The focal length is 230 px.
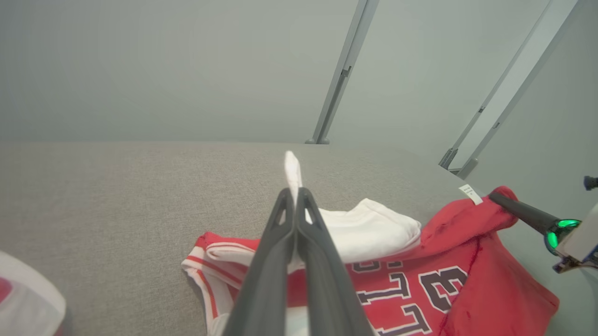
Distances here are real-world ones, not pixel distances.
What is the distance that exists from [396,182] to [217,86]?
460mm

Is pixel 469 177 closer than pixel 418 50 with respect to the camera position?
No

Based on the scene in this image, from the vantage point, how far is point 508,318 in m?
0.217

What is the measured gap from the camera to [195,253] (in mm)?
178

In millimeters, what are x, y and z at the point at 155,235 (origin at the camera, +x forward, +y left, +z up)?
(199, 123, -65)

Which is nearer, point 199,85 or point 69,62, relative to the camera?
point 69,62

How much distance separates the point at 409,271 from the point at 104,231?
0.286 metres

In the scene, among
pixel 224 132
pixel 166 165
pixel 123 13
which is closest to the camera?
pixel 166 165

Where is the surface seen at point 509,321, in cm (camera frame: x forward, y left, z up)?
(21.4, -21.1, -16.0)

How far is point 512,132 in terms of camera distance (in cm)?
105.2

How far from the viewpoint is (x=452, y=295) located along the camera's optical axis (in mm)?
229

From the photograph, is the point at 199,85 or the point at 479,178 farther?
the point at 479,178

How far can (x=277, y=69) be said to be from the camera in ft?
2.013

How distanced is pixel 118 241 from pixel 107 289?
0.041 meters

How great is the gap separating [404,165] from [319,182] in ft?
0.933

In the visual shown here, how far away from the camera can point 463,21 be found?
2.627 feet

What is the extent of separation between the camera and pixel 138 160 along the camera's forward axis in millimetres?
277

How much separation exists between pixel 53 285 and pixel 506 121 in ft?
4.971

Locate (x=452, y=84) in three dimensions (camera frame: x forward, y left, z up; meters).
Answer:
(0.974, -0.666, 0.333)

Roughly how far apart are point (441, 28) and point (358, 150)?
2.090ft

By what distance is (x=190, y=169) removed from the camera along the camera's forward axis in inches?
11.38

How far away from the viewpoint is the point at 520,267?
29.6 cm

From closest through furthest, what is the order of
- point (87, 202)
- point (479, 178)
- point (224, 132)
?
1. point (87, 202)
2. point (224, 132)
3. point (479, 178)
